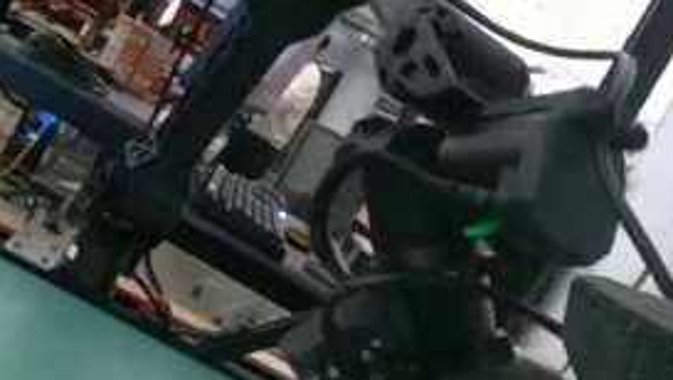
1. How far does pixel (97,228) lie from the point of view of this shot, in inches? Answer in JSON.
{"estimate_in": 29.7}
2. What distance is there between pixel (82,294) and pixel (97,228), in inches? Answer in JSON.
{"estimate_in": 2.6}
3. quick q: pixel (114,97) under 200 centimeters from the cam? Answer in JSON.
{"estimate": true}
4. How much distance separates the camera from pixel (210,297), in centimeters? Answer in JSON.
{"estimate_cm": 99.5}
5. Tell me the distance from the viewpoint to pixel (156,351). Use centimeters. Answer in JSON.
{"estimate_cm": 74.5}
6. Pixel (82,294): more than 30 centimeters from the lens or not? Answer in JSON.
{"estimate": true}
